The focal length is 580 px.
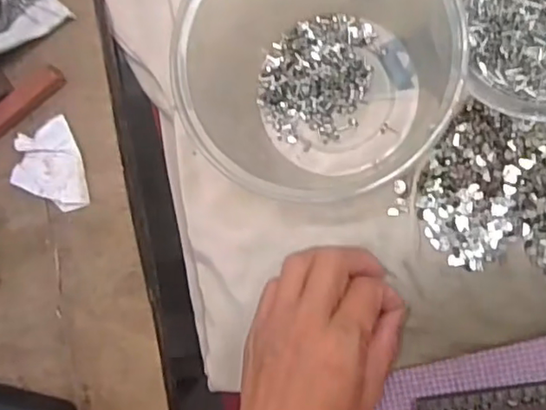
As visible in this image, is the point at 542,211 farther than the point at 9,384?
No

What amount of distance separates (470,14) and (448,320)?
17.6cm

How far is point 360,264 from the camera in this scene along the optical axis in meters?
0.32

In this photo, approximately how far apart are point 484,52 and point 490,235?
0.10 meters

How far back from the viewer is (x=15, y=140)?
0.36 meters

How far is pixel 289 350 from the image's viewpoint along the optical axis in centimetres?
28.7

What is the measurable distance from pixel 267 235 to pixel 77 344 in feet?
0.43

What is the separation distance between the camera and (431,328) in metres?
0.33

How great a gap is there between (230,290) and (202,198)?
60 mm

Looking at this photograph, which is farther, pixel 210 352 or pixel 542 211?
pixel 210 352

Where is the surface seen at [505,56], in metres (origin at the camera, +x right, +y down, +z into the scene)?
(0.132, -0.083, 0.318)

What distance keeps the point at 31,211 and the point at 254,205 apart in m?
0.13

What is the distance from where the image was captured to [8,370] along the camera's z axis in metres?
0.37

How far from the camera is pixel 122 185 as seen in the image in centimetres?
35.2

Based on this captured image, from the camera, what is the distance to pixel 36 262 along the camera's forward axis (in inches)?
14.20

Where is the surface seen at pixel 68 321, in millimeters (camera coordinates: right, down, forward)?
(-122, 71, 359)

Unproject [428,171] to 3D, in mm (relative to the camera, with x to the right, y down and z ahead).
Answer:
(92, -19, 330)

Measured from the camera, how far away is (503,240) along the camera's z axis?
32.0 cm

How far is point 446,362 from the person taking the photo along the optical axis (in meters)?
0.33

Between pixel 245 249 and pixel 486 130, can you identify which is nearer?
pixel 486 130

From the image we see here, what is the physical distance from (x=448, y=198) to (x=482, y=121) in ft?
0.16
